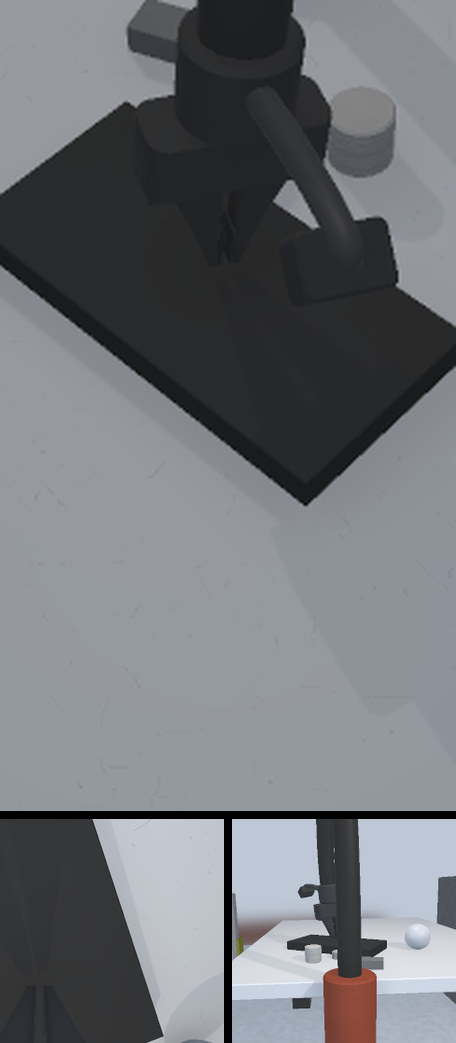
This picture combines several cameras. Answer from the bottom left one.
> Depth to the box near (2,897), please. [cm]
The distance between the camera and the box near (2,897) comes out to 11.4 centimeters.
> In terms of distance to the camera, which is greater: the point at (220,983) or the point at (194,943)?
Of the point at (220,983) and the point at (194,943), the one with the larger depth is the point at (220,983).
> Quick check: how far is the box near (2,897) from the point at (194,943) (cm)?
Between the box near (2,897) and the point at (194,943), the distance is 15.5 centimeters.
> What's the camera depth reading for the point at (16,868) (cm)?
The distance between the lens and the point at (16,868) is 11.0 centimeters.
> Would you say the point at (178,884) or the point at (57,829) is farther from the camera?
Of the point at (178,884) and the point at (57,829), the camera is farther from the point at (178,884).
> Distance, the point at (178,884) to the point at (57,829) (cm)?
From the point at (178,884) to the point at (57,829) it is 9.7 centimeters.
